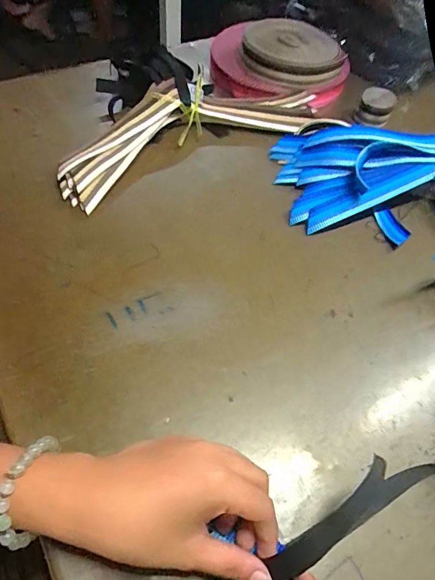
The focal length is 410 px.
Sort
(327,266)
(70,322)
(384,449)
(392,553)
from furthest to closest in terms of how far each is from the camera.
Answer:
(327,266) → (70,322) → (384,449) → (392,553)

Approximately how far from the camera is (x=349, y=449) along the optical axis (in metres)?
0.318

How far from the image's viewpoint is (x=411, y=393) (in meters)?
0.347

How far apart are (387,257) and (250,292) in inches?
6.27

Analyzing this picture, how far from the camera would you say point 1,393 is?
0.318 m

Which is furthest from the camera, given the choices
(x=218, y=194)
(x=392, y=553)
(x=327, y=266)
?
(x=218, y=194)

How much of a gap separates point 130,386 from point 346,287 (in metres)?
0.225

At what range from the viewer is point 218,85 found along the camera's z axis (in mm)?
580

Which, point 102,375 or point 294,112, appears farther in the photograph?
point 294,112

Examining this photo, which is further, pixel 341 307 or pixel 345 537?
pixel 341 307

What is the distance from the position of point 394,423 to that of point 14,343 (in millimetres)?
318

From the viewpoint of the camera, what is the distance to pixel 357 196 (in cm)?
44.2

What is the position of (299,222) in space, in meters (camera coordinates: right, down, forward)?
(0.088, -0.073, 0.444)

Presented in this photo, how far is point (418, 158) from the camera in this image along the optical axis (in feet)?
1.493

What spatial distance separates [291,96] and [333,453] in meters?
0.445

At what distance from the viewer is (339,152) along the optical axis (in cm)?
46.5

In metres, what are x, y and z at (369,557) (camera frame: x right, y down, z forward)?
(0.103, 0.180, 0.278)

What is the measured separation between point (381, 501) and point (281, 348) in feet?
0.440

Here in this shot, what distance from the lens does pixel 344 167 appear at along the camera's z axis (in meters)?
0.459

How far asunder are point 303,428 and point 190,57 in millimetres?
577

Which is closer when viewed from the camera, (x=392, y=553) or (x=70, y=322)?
(x=392, y=553)

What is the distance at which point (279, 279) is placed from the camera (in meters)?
0.403

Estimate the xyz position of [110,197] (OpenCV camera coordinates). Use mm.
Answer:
(-115, -100, 445)
